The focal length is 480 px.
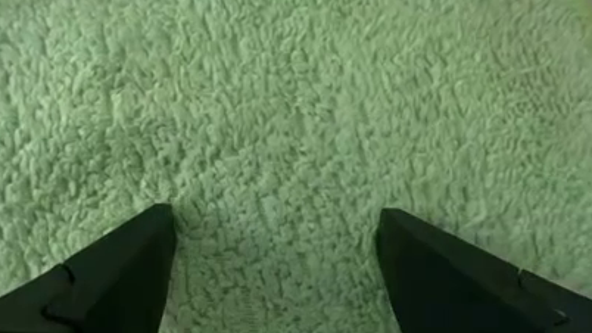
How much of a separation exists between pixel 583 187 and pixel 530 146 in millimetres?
15

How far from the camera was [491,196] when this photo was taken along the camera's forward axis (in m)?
0.114

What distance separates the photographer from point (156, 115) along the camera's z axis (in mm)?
107

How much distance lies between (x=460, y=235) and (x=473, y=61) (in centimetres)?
4.3

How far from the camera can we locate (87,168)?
0.339 ft

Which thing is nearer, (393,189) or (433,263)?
(433,263)

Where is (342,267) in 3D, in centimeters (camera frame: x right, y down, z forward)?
(1.0, 2.2, 10.7)

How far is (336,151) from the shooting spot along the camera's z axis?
11.2 centimetres

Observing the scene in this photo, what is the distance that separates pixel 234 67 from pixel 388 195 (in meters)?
0.047

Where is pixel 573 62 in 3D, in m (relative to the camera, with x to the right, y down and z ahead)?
(0.068, -0.026, 0.125)

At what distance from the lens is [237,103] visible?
0.111m

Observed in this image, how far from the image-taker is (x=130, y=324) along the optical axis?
7.4cm

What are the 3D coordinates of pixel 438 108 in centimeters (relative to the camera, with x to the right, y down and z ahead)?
(3.3, -1.4, 11.7)

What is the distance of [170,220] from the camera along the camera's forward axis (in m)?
0.097

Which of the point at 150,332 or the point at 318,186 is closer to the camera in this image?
the point at 150,332

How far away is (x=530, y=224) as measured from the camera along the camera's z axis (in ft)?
0.371

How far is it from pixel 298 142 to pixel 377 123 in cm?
1.9

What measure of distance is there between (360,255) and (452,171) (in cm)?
2.9

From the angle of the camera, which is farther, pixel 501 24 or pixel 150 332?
pixel 501 24

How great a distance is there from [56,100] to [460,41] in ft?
0.325

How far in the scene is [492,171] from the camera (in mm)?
115
